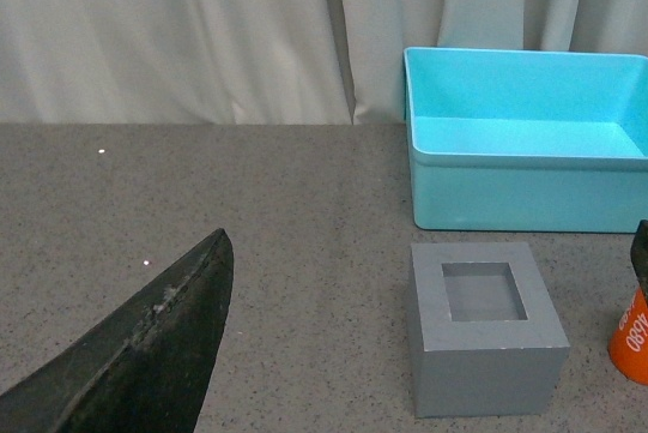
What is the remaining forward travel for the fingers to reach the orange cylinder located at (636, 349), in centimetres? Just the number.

14.7

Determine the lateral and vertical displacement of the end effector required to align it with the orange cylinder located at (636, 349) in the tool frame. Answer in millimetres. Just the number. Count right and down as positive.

[174, 227]

